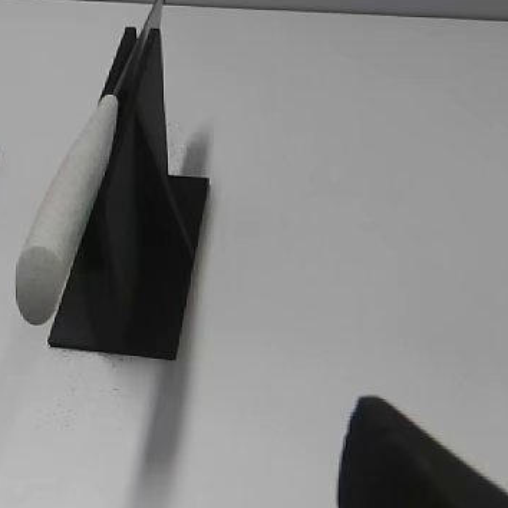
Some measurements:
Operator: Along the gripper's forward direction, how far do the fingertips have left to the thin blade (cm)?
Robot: 34.8cm
